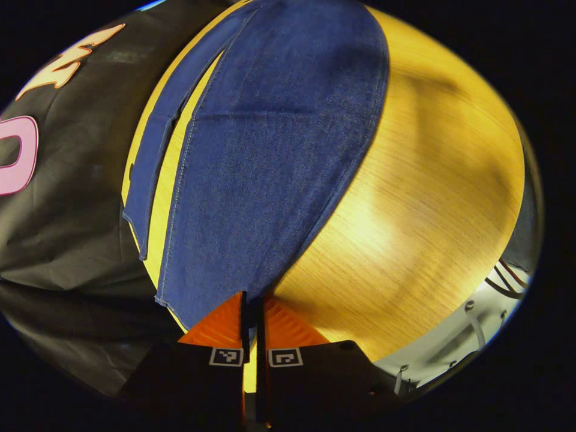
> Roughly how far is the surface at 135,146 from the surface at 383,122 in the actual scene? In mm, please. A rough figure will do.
558 mm
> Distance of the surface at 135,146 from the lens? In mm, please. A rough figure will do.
365 mm
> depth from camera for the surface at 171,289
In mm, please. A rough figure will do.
211 mm
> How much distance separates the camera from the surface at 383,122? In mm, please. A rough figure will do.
81 mm
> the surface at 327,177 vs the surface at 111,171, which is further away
The surface at 111,171
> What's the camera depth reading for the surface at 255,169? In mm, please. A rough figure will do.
129 mm
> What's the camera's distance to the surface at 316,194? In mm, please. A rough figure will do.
104 mm
